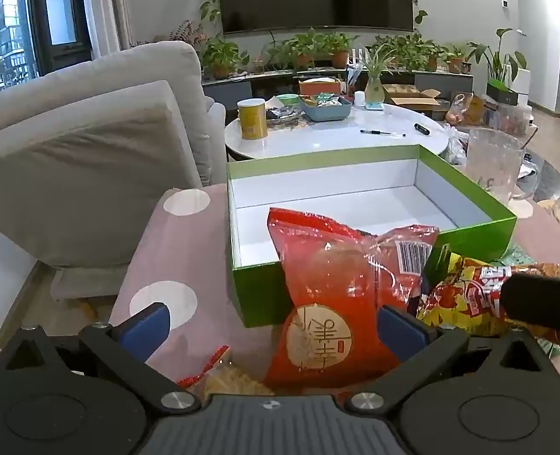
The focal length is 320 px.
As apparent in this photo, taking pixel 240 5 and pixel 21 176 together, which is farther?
pixel 240 5

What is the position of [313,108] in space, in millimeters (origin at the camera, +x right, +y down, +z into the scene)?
(114, -405, 1047)

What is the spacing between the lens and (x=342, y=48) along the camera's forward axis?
2.15 m

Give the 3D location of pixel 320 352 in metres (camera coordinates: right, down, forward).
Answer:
(0.026, 0.078, 0.191)

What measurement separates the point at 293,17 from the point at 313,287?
98.10 inches

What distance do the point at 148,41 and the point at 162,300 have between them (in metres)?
2.42

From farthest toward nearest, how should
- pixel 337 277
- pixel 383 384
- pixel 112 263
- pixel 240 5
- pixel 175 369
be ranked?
pixel 240 5, pixel 112 263, pixel 175 369, pixel 337 277, pixel 383 384

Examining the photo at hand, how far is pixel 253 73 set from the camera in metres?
2.20

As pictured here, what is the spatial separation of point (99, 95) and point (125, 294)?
345 millimetres

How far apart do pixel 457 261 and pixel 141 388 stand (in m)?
0.26

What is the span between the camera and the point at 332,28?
7.075ft

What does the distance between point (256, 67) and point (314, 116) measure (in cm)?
147.7

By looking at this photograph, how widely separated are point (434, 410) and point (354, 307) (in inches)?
5.47

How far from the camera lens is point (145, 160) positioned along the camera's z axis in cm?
51.4

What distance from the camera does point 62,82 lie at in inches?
17.57

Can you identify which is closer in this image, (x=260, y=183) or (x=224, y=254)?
(x=224, y=254)

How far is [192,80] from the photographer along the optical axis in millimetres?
553

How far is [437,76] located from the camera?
7.357ft

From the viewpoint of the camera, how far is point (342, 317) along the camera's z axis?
18.8 centimetres

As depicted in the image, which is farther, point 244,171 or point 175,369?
point 244,171

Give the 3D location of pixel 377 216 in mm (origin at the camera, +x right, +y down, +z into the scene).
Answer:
(124, -14, 398)

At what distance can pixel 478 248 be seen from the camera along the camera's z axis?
0.848ft

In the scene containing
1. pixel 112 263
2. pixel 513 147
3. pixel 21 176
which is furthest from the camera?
pixel 112 263
